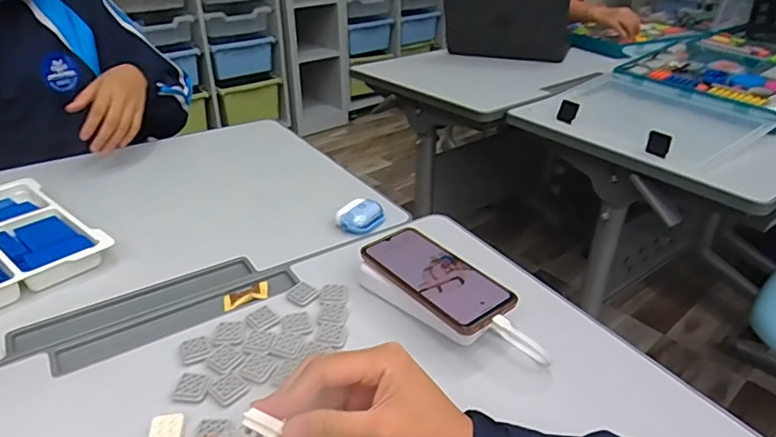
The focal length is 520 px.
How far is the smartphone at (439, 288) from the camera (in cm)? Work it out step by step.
Edges: (367, 244), (490, 323)
Physical size parallel to the image plane ≈ 14.7 cm
Size in the image = √((490 - 367)² + (323 - 244)²) = 146 px
Distance from the camera = focal length · physical size / size in the image = 520 · 14.7 / 146 = 52.4 cm
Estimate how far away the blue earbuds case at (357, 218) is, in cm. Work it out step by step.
Edges: (334, 217), (385, 217)
Physical size parallel to the image plane ≈ 6.5 cm
Size in the image = 385 - 334 = 51 px
Distance from the camera = focal length · physical size / size in the image = 520 · 6.5 / 51 = 66.3 cm
